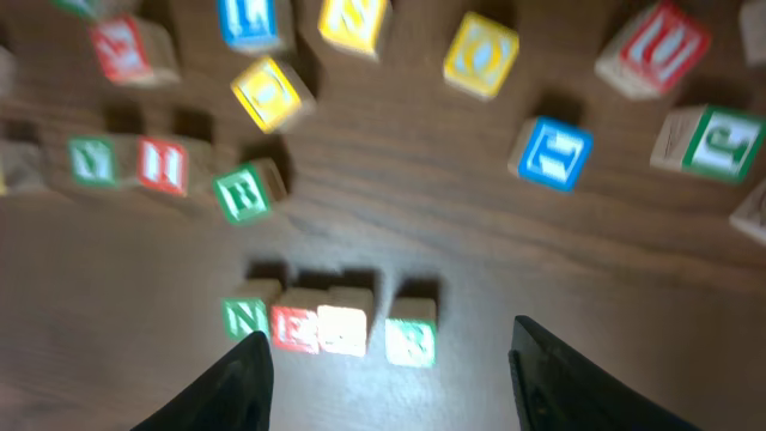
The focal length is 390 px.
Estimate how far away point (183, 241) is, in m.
0.279
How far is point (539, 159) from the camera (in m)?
0.202
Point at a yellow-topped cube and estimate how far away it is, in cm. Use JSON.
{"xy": [354, 19], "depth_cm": 20.0}
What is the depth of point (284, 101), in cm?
21.5
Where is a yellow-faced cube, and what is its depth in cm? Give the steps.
Position in the image: (482, 54)
Opposite edges: (453, 44), (509, 69)
Apparent size = √((509 - 453)² + (69 - 44)²) = 61 px
Physical size ≈ 3.1 cm
Distance from the camera = focal length · physical size / apparent size = 390 · 3.1 / 61 = 19.8 cm
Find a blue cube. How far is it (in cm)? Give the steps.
Position in the image: (256, 19)
Opposite edges: (222, 27), (291, 27)
Apparent size = 291 - 222 = 69 px
Physical size ≈ 3.7 cm
Distance from the camera = focal length · physical size / apparent size = 390 · 3.7 / 69 = 20.9 cm
